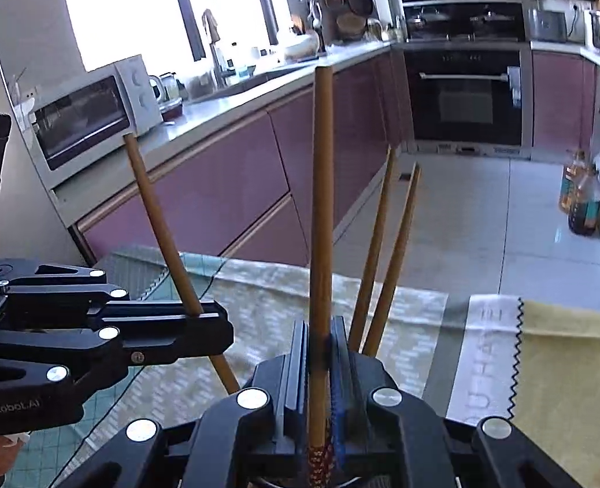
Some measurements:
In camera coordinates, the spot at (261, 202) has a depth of 115 centimetres.
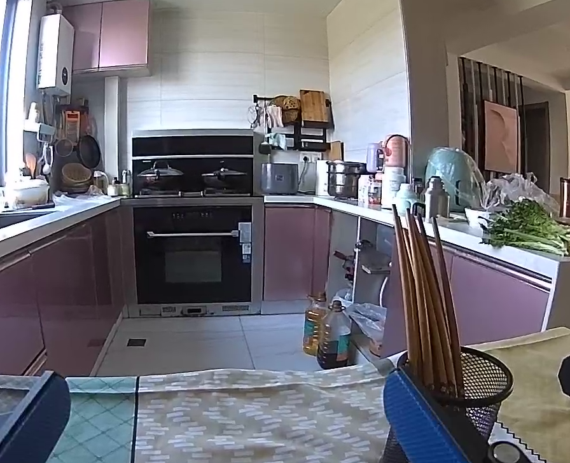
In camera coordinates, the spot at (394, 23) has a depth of 191 centimetres.
